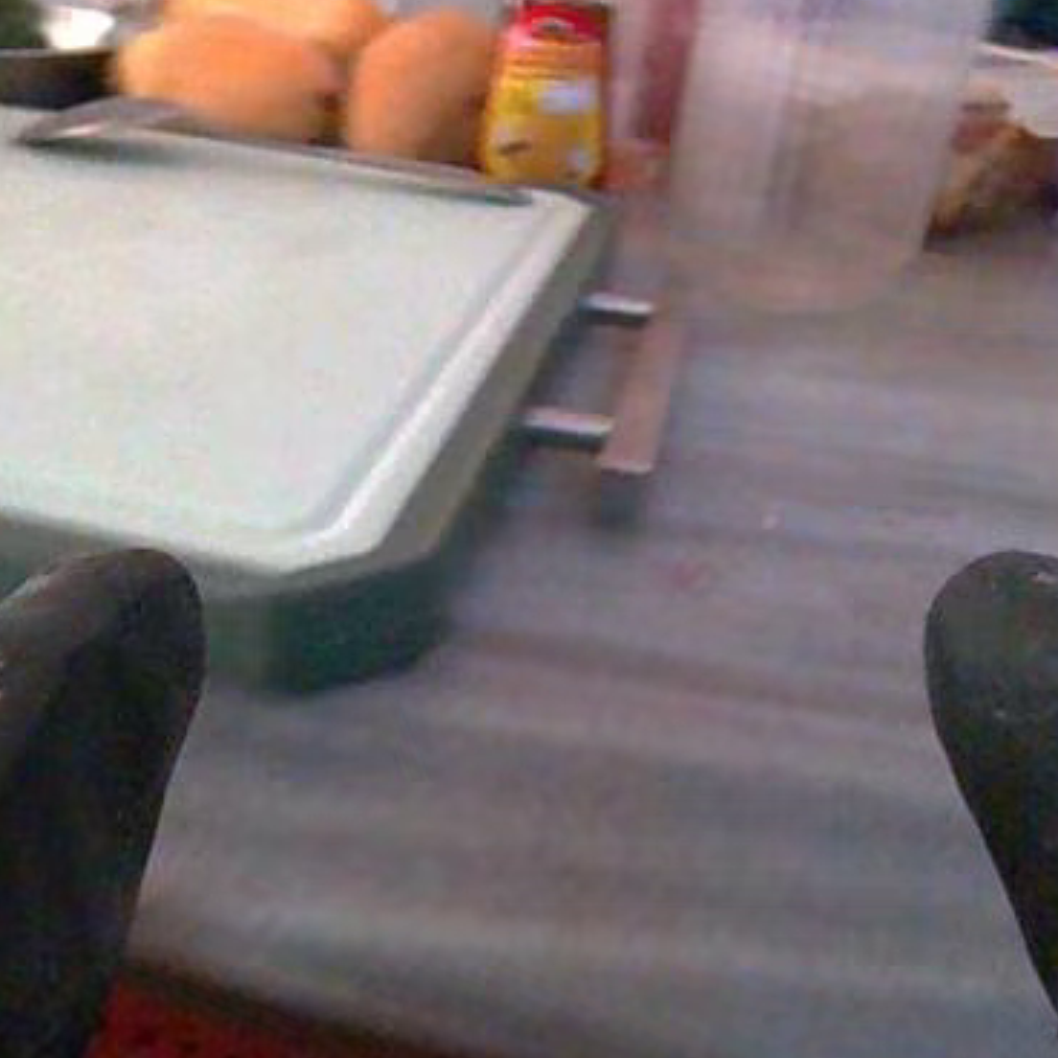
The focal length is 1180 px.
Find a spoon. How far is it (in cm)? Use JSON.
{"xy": [113, 113], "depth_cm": 41.9}
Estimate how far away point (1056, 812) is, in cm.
7.7
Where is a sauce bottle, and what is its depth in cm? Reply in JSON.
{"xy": [547, 104], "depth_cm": 42.9}
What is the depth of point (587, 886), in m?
0.163
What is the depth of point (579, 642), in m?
0.210
